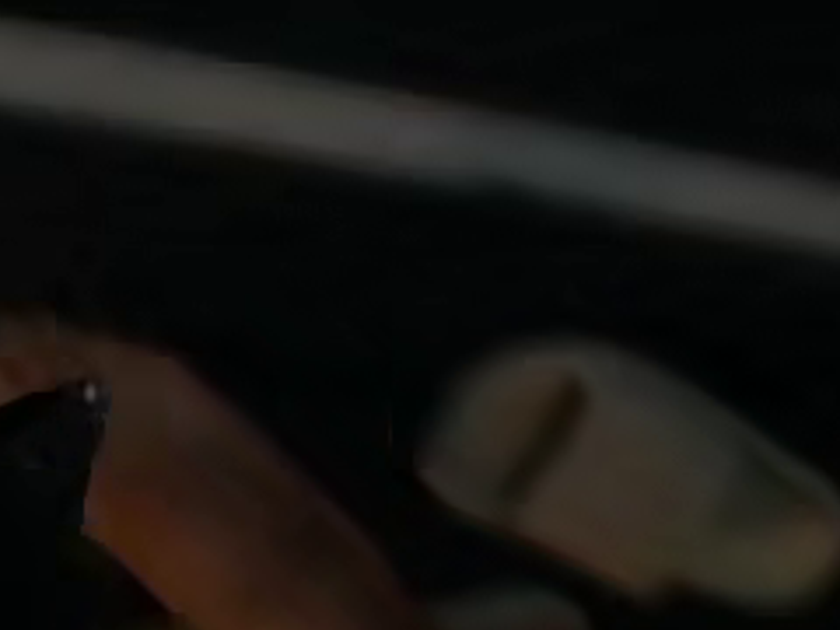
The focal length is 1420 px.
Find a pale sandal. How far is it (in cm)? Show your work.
Location: (624, 488)
Opposite edges: (593, 586), (693, 385)
Size in pixels = sqrt((693 - 593)^2 + (586 - 385)^2) = 225 px
Actual size ≈ 9.9 cm
Distance from the camera = focal length * actual size / size in pixels = 1420 * 9.9 / 225 = 62.5 cm
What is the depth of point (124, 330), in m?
0.58
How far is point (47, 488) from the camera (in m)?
0.10
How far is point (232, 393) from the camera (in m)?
0.60
